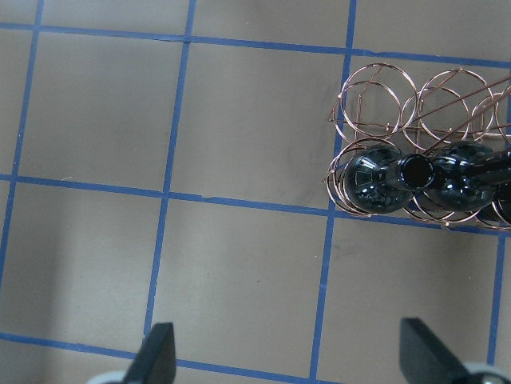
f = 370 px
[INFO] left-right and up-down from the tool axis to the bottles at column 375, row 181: right by 3.9in / up by 1.8in
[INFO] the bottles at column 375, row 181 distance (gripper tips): 8.9in
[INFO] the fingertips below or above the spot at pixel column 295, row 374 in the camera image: above
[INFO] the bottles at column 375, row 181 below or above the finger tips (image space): above
